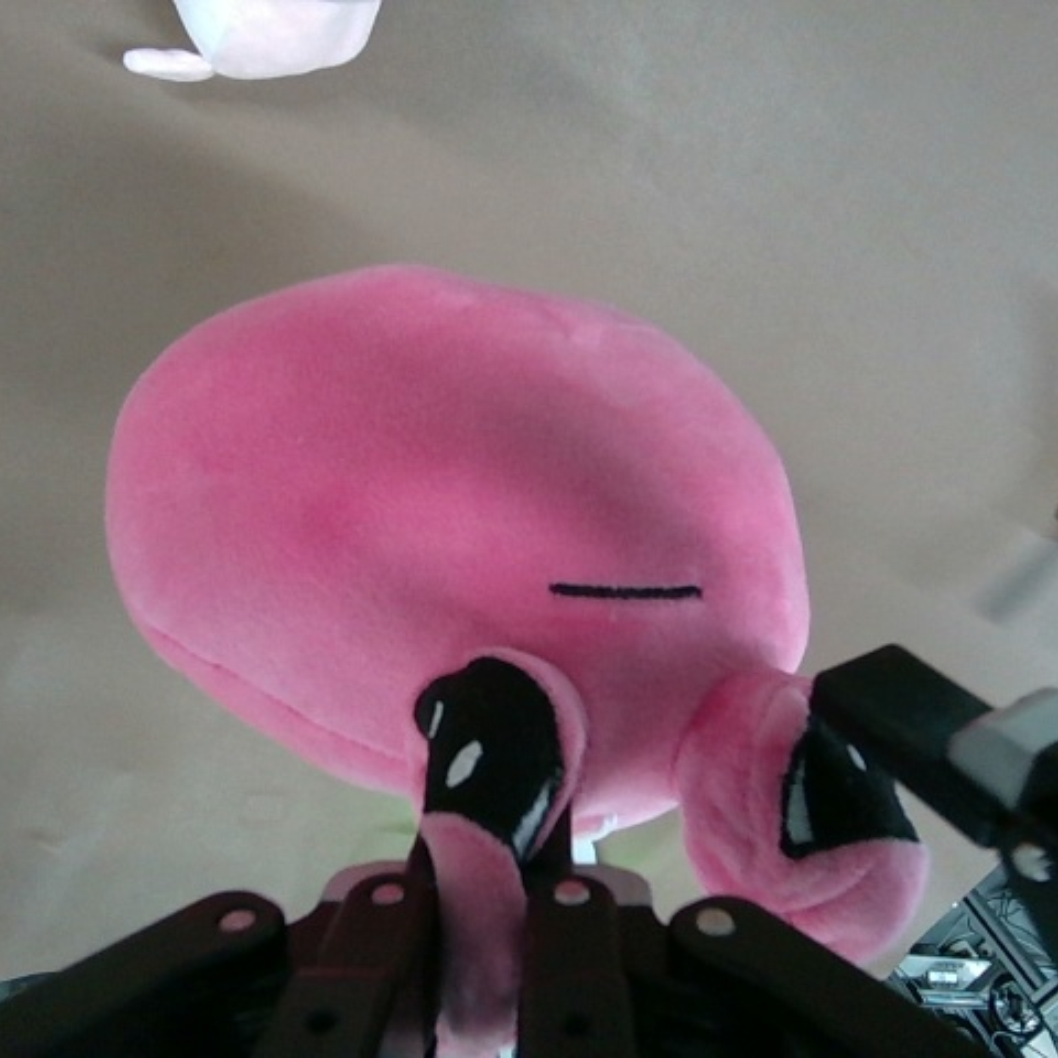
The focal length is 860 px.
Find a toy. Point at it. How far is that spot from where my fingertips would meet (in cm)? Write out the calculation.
Where the fingertips would meet: at (499, 861), depth ≈ 16.4 cm
Toy: at (450, 527), depth ≈ 16.9 cm
Forward = object depth - fingertip depth = 16.9 - 16.4 = 0.5 cm
Right of the fingertips ≈ -1.0 cm
Down from the fingertips ≈ -6.4 cm
Straight-line distance = √(forward² + right² + down²) = √(0.5² + (-1.0)² + (-6.4)²) = 6.5 cm
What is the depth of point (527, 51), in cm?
40.9
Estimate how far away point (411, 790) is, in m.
0.16
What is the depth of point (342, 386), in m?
0.18
